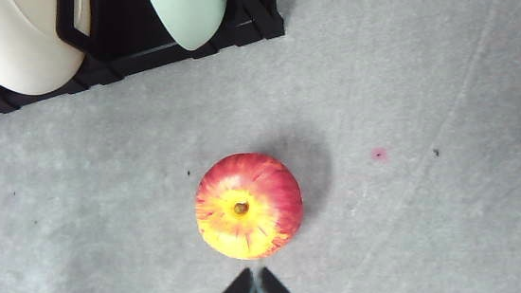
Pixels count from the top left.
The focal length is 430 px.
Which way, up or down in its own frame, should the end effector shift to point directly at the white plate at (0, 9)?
Up.
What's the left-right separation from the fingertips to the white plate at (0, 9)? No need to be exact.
Left: 7 in.
